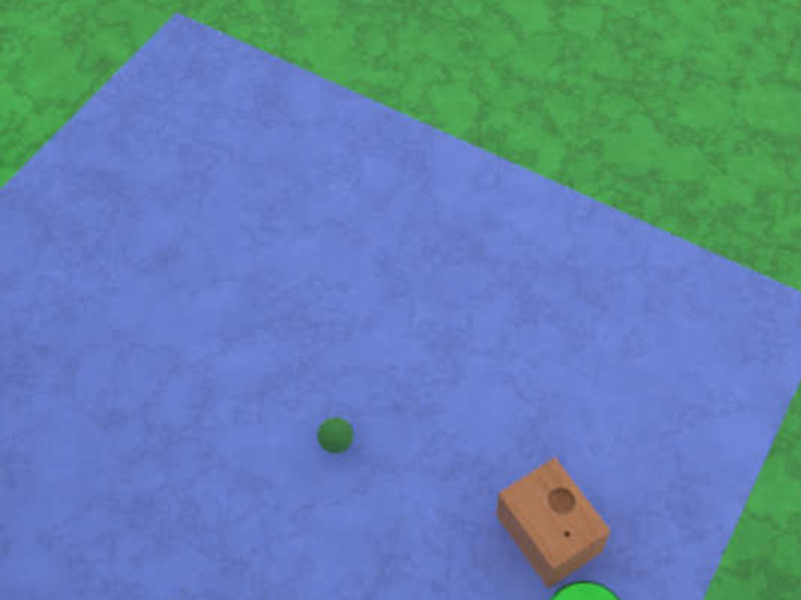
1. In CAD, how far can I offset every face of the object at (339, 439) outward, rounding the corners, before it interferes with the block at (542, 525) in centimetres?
17.5
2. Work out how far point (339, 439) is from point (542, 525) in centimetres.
24.2
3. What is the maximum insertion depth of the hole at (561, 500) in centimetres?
1.2
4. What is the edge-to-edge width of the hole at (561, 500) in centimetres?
2.9
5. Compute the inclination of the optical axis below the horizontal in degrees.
59
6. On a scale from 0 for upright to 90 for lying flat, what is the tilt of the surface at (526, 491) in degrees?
90
